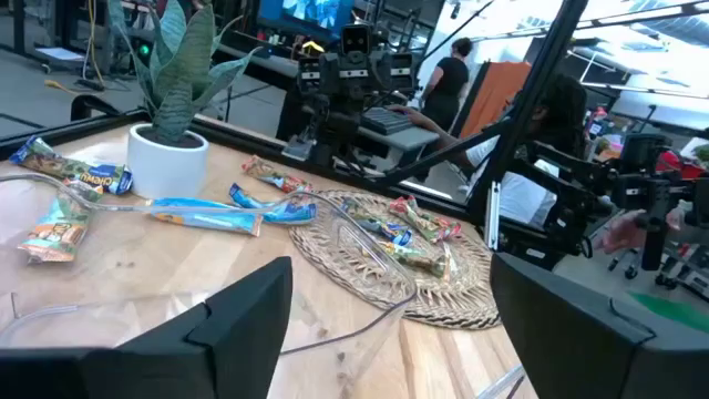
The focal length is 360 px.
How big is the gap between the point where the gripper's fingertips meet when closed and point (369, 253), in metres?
0.396

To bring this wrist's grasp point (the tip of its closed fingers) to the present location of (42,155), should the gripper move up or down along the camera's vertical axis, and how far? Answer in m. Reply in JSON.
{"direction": "up", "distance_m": 0.076}

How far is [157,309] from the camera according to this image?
0.992 feet

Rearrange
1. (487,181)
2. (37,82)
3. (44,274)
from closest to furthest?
(44,274) → (487,181) → (37,82)

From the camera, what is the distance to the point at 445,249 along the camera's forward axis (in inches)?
23.26

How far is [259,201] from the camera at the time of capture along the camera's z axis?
1.806ft

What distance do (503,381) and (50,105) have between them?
139.61 inches

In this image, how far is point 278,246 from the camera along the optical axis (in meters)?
0.454

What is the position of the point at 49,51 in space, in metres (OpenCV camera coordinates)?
(-2.915, -1.436, 3.360)

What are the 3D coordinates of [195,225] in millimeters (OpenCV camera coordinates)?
(-195, 27, 431)

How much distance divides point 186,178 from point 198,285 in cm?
16.7

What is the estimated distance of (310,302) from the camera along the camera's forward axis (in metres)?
0.378

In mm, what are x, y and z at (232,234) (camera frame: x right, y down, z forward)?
(-155, 38, 443)

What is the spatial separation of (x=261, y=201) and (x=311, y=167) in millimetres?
210

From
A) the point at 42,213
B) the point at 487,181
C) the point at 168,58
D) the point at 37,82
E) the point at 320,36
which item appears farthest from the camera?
the point at 37,82

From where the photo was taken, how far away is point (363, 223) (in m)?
0.565

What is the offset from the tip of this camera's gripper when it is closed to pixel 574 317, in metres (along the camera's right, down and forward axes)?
(0.033, 0.004, -0.039)

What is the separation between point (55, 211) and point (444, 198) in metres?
0.691

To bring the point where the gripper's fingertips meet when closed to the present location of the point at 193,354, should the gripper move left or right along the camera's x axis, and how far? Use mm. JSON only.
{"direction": "left", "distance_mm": 35}

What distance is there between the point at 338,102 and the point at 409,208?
24.7 centimetres

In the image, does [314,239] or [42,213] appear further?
[314,239]

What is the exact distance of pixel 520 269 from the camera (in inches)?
3.59

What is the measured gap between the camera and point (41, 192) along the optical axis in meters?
0.394

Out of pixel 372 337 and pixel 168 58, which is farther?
pixel 168 58

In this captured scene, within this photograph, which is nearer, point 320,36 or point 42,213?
point 42,213

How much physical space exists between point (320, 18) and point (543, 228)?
110.5 cm

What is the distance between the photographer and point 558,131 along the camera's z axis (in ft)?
3.773
